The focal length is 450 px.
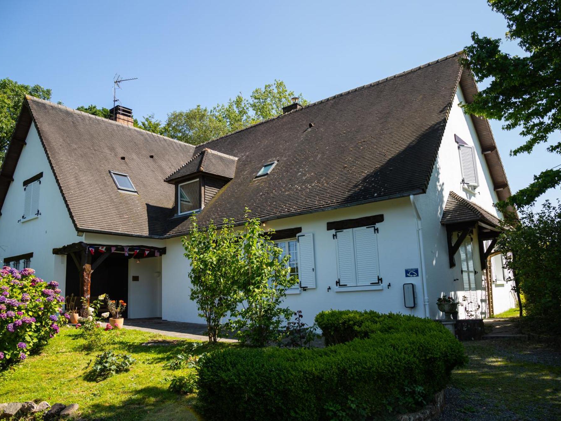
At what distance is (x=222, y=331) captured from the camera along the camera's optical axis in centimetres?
1156

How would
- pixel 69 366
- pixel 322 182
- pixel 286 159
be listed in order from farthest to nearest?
1. pixel 286 159
2. pixel 322 182
3. pixel 69 366

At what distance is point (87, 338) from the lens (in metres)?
9.62

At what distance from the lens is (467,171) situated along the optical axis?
1482 cm

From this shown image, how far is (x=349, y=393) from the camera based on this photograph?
203 inches

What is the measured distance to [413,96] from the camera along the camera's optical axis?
15.4 metres

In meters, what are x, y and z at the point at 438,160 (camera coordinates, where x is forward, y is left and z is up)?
(13.20, -4.52, 1.44)

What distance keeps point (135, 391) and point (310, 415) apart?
10.7 ft

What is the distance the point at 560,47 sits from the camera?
9.40 meters

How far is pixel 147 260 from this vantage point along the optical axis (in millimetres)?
18416

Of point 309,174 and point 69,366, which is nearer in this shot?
point 69,366

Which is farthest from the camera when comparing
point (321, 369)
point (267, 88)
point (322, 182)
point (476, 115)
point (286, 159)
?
point (267, 88)

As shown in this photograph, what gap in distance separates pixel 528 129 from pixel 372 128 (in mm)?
5165

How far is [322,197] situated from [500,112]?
4919 mm

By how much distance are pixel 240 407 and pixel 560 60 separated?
356 inches

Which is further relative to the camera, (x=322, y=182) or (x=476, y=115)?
(x=322, y=182)

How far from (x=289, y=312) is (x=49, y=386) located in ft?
13.7

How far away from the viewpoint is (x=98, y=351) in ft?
31.4

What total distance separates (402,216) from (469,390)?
5.49 metres

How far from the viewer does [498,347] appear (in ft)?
32.0

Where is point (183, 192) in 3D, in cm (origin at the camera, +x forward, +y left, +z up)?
(1784, 384, 71)

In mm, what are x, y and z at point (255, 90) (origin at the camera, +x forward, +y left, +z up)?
(37269, 2029, 9874)

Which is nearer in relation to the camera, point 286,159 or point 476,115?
point 476,115
